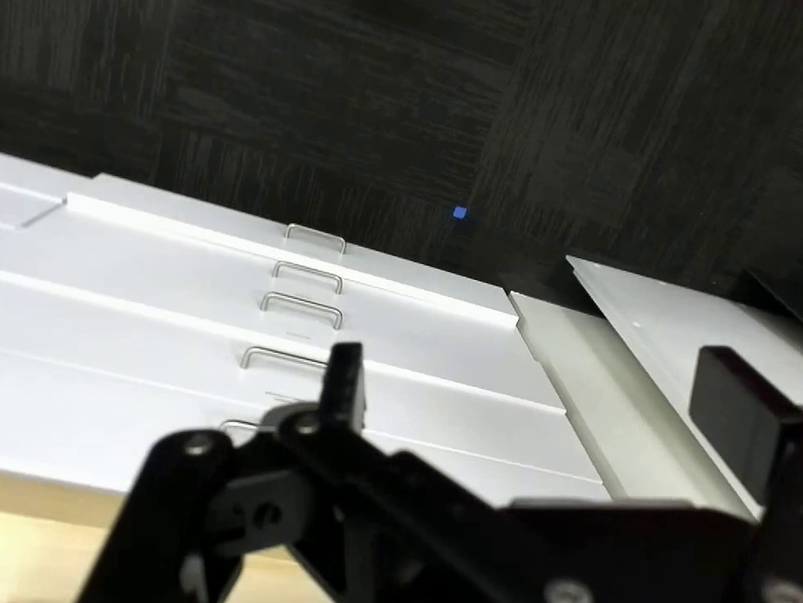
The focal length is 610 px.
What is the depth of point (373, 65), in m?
1.164
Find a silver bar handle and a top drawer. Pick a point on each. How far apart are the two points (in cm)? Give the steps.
Silver bar handle: at (276, 296), depth ~ 85.9 cm
Top drawer: at (124, 202), depth ~ 100.3 cm
Gap across the image ~ 32.1 cm
Depth gap = 100.3 - 85.9 = 14.4 cm
Straight-line distance = sqrt(gap across the image**2 + depth gap**2) = sqrt(32.1**2 + 14.4**2) = 35.2 cm
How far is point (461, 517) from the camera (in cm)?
8.5
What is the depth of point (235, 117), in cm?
118.2
